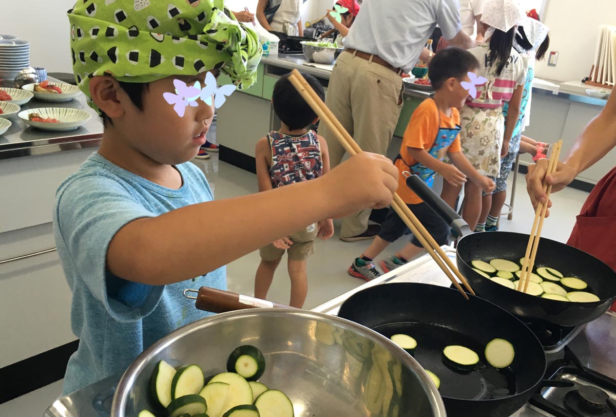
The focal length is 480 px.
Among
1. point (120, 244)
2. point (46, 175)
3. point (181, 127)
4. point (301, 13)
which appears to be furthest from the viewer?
point (301, 13)

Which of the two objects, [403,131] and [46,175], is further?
[403,131]

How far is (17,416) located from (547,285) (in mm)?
1662

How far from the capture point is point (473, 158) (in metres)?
2.86

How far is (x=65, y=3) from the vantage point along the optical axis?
3.62 m

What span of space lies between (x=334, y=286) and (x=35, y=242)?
1.46 m

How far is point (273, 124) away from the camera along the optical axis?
3.71 m

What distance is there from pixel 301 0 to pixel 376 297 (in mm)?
4600

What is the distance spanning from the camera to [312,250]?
7.40ft

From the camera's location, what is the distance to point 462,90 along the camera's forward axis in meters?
2.38

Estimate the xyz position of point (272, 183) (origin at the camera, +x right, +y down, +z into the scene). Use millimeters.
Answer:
(-154, -108, 2088)

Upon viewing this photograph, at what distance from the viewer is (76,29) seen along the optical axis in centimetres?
67

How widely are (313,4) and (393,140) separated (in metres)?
4.12

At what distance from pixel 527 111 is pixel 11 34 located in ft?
11.9

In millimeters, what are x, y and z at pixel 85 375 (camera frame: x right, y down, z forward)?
(-402, 302, 875)

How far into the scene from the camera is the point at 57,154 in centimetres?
154

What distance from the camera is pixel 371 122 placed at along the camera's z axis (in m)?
2.86

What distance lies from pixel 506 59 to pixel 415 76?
2.51 ft

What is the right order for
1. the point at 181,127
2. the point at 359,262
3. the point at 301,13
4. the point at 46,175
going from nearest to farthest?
the point at 181,127 → the point at 46,175 → the point at 359,262 → the point at 301,13

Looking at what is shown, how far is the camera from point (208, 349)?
685 millimetres

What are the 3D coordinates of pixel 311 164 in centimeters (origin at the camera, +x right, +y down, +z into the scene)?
(2, -19, 205)

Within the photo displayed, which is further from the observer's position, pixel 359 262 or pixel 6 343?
pixel 359 262

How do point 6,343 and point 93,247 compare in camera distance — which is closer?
point 93,247
